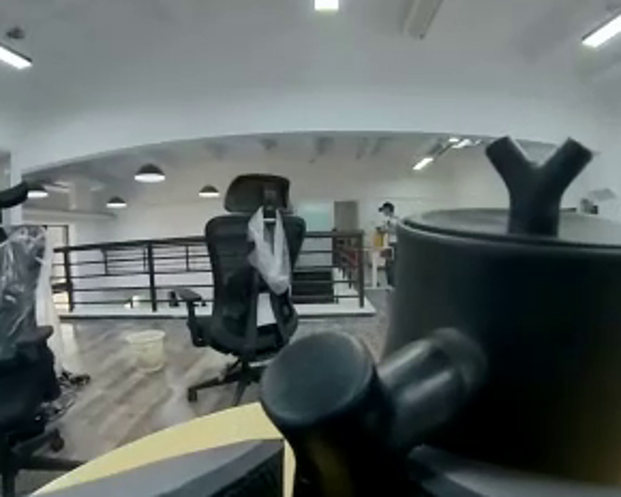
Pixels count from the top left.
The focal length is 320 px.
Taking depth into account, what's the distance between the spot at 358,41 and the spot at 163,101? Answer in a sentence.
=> Measured point to point, the spot at 358,41 and the spot at 163,101 are 96.4 in apart.
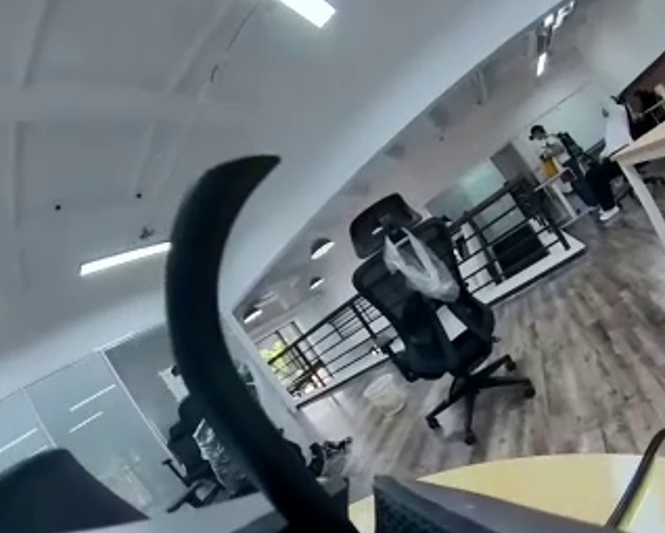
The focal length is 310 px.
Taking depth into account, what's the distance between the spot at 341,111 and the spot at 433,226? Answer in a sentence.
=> Measured point to point, the spot at 341,111 and the spot at 433,226 are 108.6 in apart.
